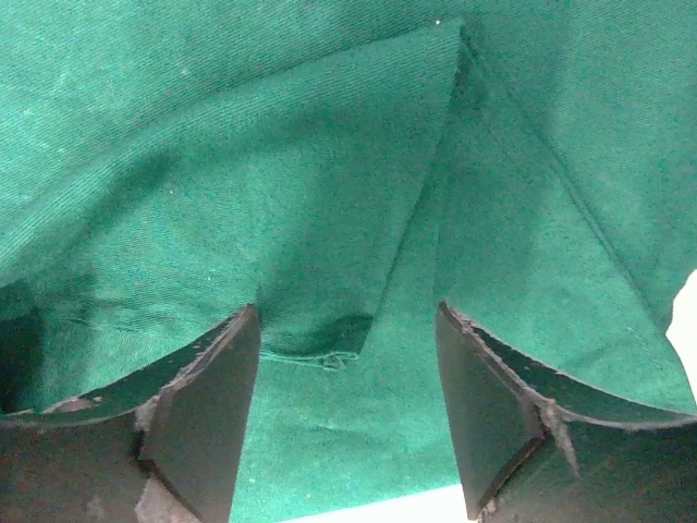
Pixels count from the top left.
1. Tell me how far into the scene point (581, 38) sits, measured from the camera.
4.9 inches.
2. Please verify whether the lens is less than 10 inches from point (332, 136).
Yes.
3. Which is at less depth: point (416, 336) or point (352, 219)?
Point (352, 219).
